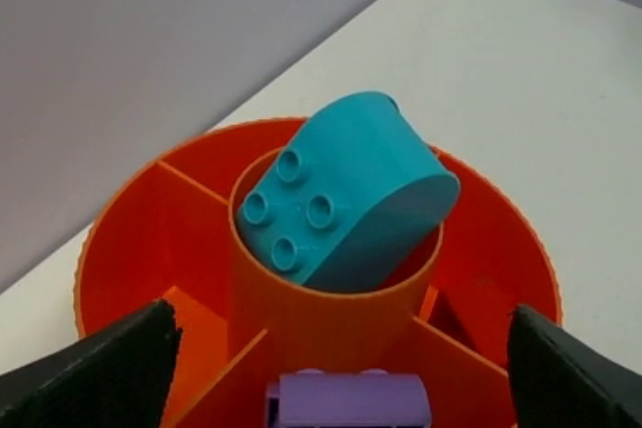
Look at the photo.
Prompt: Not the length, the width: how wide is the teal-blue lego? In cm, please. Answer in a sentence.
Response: The width across the teal-blue lego works out to 5.1 centimetres.

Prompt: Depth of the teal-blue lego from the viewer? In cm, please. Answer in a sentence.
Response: The depth of the teal-blue lego is 16.3 centimetres.

